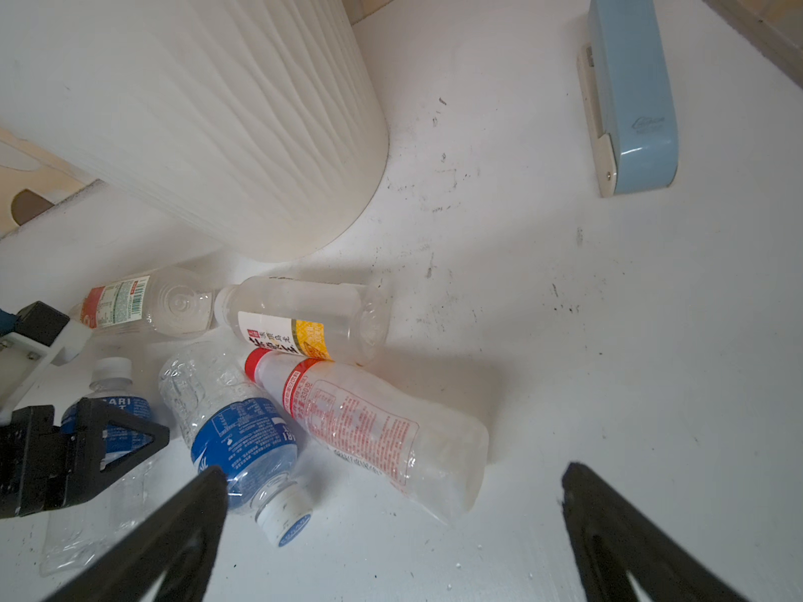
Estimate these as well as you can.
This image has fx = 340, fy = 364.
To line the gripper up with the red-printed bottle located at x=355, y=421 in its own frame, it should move 2.3 centimetres to the left and 7.3 centimetres down.
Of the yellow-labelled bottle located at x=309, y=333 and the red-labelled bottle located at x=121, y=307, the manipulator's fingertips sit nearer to the yellow-labelled bottle.
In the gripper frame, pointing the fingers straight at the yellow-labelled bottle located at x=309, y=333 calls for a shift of 6.0 centimetres to the left and 4.9 centimetres down.
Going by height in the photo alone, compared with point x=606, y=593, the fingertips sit higher.
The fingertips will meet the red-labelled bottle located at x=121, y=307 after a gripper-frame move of 24.5 centimetres to the left, 6.2 centimetres down and 20.7 centimetres forward.
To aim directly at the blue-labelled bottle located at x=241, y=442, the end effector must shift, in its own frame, down.
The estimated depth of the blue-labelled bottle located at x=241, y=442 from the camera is 22.9 centimetres.
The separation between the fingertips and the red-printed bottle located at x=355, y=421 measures 11.8 centimetres.
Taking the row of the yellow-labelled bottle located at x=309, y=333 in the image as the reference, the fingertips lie below it.
